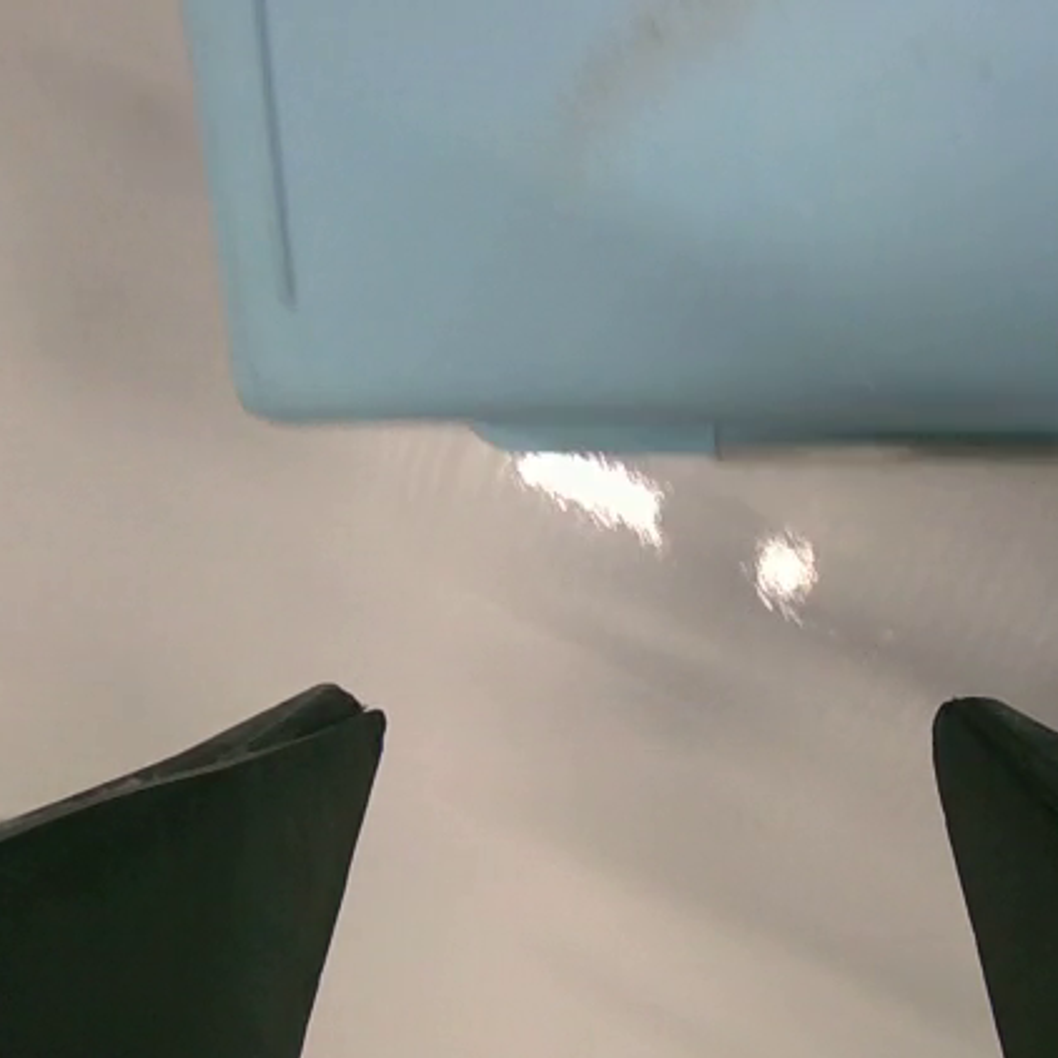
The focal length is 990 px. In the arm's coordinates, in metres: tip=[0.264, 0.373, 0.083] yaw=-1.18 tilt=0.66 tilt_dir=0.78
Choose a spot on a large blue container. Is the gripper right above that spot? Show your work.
Large blue container: at (876, 201)
Going straight down, the gripper lands at: (746, 599)
Gap right in the picture ≈ 0.030 m
Gap up in the picture ≈ 0.071 m
Picture right, in the arm's axes = (cos(yaw), sin(yaw)) = (cos(-1.18), sin(-1.18)) = (0.381, -0.925)
Picture up, in the arm's axes = (-sin(yaw), cos(yaw)) = (0.925, 0.381)
Move = gap right × picture right + gap up × picture up = 0.030 × (0.381, -0.925) + 0.071 × (0.925, 0.381) = (0.077, -0.001) m
Goal = tip + move = (0.264, 0.373) + (0.077, -0.001) = (0.341, 0.372) m
Length of the move = √(0.077² + (-0.001)²) = 0.077 m
Lined up (within 0.02 m)? 0.077 ≥ 0.02, so no
